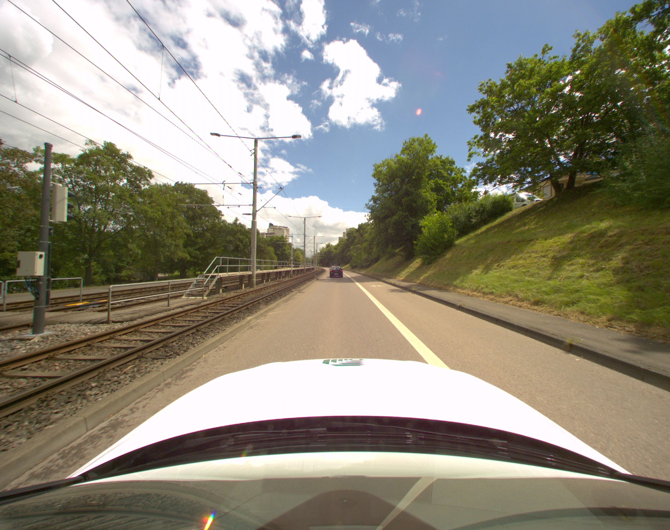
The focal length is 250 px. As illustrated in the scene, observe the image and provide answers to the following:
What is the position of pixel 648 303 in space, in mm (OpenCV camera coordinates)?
(6236, 795, 5056)

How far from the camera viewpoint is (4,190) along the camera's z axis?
1176cm

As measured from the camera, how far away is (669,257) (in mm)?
5828

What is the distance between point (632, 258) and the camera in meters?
6.55

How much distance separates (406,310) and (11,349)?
909cm

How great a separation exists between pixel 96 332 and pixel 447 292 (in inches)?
498

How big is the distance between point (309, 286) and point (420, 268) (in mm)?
9779

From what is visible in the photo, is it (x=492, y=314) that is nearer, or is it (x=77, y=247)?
(x=492, y=314)

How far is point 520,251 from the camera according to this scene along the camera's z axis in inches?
445

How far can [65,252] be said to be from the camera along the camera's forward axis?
16399 mm

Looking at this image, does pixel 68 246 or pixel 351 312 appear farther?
pixel 68 246

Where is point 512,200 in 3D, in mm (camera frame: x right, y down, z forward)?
(17599, -6282, 25567)

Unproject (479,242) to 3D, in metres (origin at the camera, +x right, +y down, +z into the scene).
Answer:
(9.68, -1.46, 17.33)

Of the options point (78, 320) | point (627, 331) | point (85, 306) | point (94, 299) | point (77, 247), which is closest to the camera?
point (627, 331)

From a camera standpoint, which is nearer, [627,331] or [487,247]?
[627,331]

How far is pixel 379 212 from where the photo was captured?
94.5 feet

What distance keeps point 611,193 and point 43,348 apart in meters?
19.8

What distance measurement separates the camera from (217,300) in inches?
447

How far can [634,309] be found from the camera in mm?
5097

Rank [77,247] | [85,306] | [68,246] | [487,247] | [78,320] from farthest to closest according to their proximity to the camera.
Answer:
[77,247] → [68,246] → [487,247] → [85,306] → [78,320]

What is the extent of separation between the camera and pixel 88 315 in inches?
285

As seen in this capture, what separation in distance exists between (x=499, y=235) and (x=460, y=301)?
10325 millimetres

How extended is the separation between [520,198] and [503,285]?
23.8 meters
